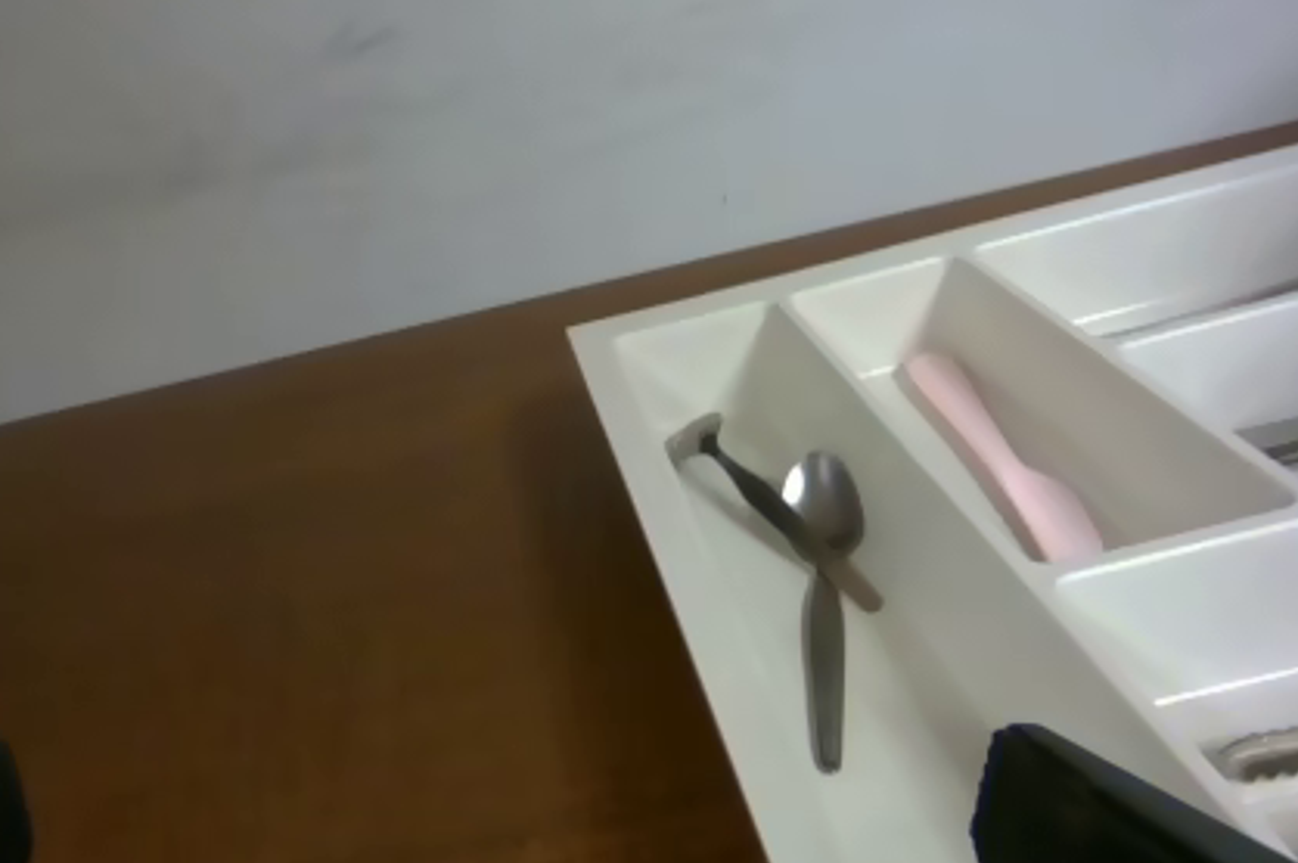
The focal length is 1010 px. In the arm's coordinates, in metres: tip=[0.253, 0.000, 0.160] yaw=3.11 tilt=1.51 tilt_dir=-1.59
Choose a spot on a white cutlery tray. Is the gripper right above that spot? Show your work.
White cutlery tray: at (1284, 600)
Where the gripper would land: below the picture
Error right in the picture ~ 0.184 m
Error up in the picture ~ 0.146 m
Picture right, in the arm's axes = (cos(yaw), sin(yaw)) = (cos(3.11), sin(3.11)) = (-1.000, 0.032)
Picture up, in the arm's axes = (-sin(yaw), cos(yaw)) = (-0.032, -1.000)
Move = error right * picture right + error up * picture up = 0.184 * (-1.000, 0.032) + 0.146 * (-0.032, -1.000) = (-0.189, -0.140) m
Goal = tip + move = (0.253, 0.000) + (-0.189, -0.140) = (0.064, -0.140) m
Distance to move = sqrt((-0.189)**2 + (-0.140)**2) = 0.235 m
Lined up (within 0.02 m)? 0.235 >= 0.02, so no
